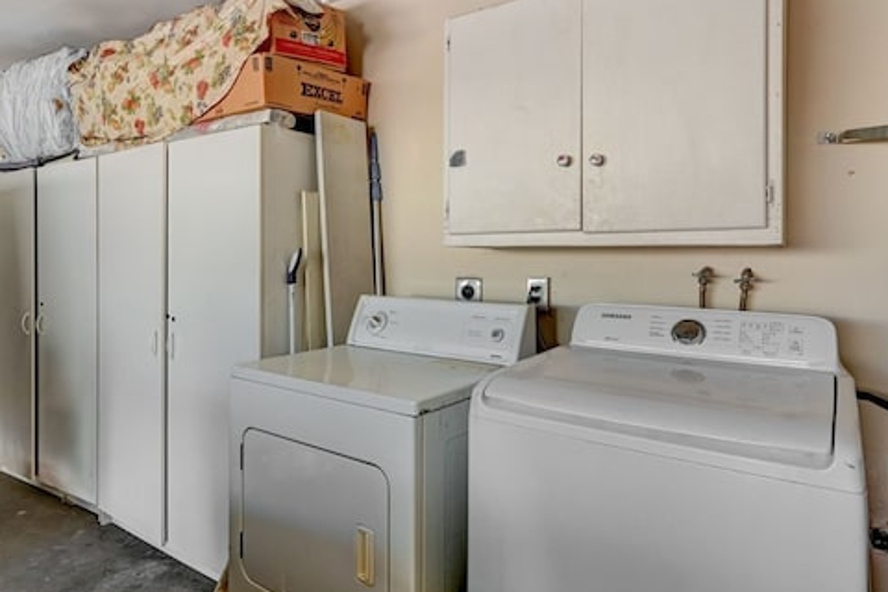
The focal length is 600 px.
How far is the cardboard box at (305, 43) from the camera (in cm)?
226.8
